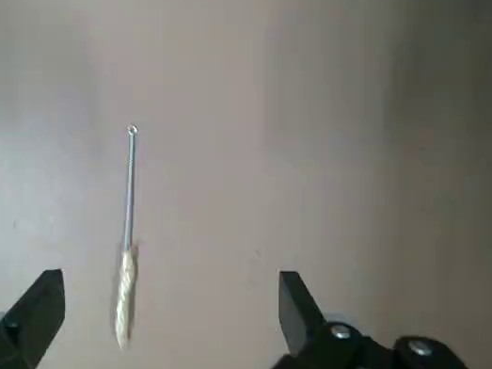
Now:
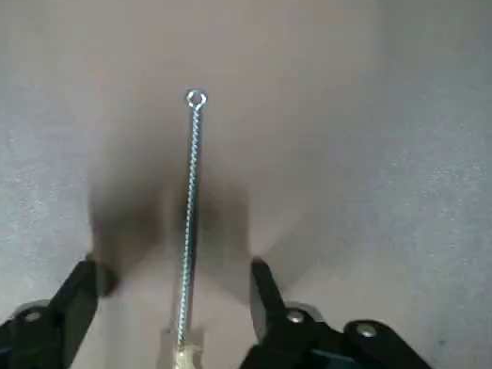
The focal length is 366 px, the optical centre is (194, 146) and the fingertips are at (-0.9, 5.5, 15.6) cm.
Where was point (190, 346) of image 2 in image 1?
[130, 248]
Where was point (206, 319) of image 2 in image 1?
[143, 237]
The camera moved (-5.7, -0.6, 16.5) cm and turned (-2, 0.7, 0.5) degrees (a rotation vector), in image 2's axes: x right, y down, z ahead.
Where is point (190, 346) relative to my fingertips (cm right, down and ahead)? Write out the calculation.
Same point in image 1: (130, 248)
Lens distortion: small
Corrected for the turn = (130, 248) rotated by (2, -0.7, -0.5) degrees = (127, 235)
Disparity in y = 235 − 346 = -111 px
Pixels from centre = 235 − 146 = 89 px
Depth = (focal length × move down − pixels from centre × move ahead) / disparity = (366 × (-0.6) − 89 × 16.5) / (-111) = (-219.6 − 1468.5) / (-111) = -1688.1 / (-111) = 15.2 cm
Right of the camera = (x − centre x) × depth / focal length = (190 − 194) × 15.2 / 366 = -0.2 cm
Down from the camera = (y − centre y) × depth / focal length = (346 − 146) × 15.2 / 366 = 8.3 cm
Offset = (right, down, depth) − fingertips = (-0.2, 8.3, 15.2) − (-0.9, 5.5, 15.6) = (0.7, 2.8, -0.4) cm
If I closed now, would that point be between the fingertips? no
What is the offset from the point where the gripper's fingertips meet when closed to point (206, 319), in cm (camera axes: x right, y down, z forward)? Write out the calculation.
Same point in image 1: (143, 237)
Lens distortion: small
Corrected for the turn = (143, 237) rotated by (2, -0.7, -0.5) degrees = (140, 224)
Disparity in y = 224 − 319 = -95 px
Pixels from centre = 224 − 146 = 78 px
Depth = (focal length × move down − pixels from centre × move ahead) / disparity = (366 × (-0.6) − 78 × 16.5) / (-95) = (-219.6 − 1287) / (-95) = -1506.6 / (-95) = 15.9 cm
Right of the camera = (x − centre x) × depth / focal length = (206 − 194) × 15.9 / 366 = 0.5 cm
Down from the camera = (y − centre y) × depth / focal length = (319 − 146) × 15.9 / 366 = 7.5 cm
Offset = (right, down, depth) − fingertips = (0.5, 7.5, 15.9) − (-0.9, 5.5, 15.6) = (1.4, 2.0, 0.3) cm
If I closed now, would that point be between the fingertips? no
